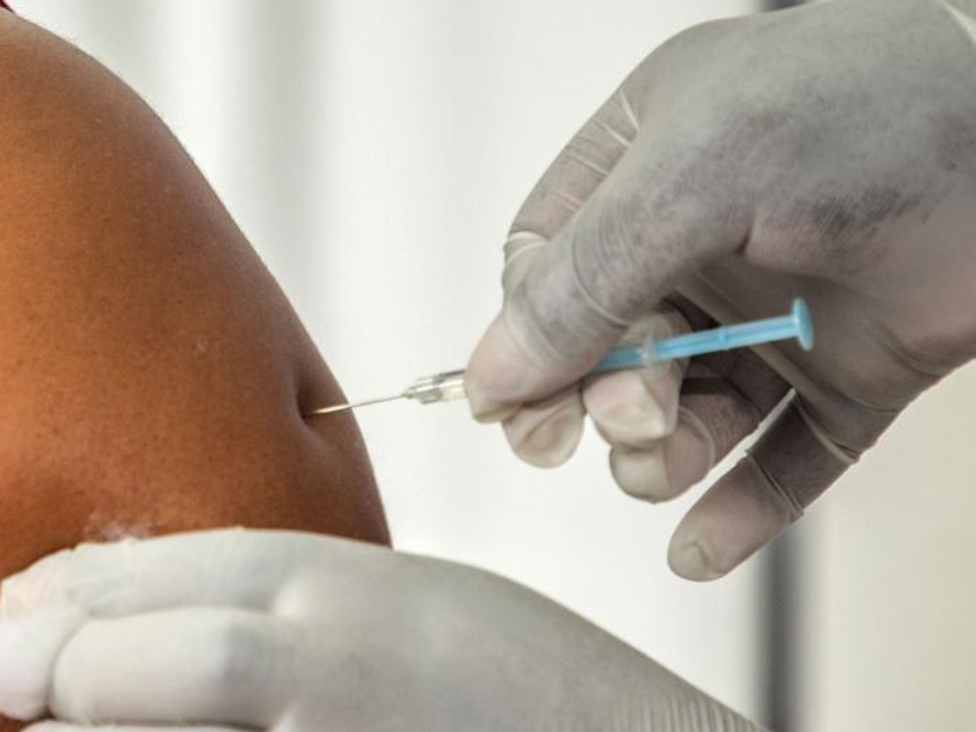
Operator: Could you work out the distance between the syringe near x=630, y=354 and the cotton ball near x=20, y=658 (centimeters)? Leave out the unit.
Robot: 13.5
